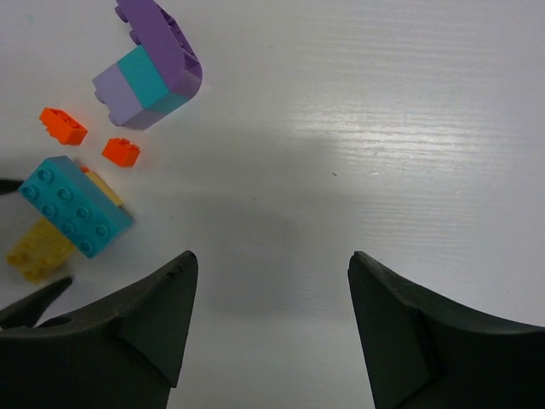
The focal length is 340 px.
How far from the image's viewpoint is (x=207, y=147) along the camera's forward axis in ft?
0.738

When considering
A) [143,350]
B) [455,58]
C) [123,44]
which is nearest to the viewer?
[143,350]

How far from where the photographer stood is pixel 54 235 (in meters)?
0.235

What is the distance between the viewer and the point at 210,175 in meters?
0.228

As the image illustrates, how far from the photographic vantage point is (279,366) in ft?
0.805

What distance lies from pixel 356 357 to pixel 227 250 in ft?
0.392

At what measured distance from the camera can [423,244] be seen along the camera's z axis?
0.720 ft

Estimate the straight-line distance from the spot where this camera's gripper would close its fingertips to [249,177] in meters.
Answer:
0.089

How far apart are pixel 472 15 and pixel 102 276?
0.301 metres

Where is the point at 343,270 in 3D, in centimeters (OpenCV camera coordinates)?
(4.6, 4.3, 22.8)

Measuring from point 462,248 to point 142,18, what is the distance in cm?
24.0

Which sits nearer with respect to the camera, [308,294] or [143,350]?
[143,350]

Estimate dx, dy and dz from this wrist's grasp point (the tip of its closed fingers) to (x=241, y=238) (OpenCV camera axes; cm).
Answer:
(-2.2, -0.2, 8.4)

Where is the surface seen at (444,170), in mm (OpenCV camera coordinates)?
(106, -23, 211)

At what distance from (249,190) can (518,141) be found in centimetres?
17.1

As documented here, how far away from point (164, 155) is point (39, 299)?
0.400ft

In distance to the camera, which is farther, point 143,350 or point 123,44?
point 123,44

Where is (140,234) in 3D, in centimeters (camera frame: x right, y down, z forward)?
(-9.8, 2.0, 24.1)

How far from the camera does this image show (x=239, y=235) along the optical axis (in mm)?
232

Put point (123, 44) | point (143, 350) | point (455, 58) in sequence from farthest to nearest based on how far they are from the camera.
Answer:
point (123, 44), point (455, 58), point (143, 350)

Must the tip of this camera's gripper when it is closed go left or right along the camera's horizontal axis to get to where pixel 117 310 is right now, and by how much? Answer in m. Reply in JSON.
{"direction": "left", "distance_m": 0.038}

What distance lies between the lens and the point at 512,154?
0.673 ft

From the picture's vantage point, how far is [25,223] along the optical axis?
0.819 ft

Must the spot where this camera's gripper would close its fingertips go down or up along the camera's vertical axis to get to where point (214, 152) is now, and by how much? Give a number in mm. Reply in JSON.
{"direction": "up", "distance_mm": 60}

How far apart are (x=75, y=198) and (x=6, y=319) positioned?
7.6cm

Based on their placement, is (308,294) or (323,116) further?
(308,294)

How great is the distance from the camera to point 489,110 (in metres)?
0.202
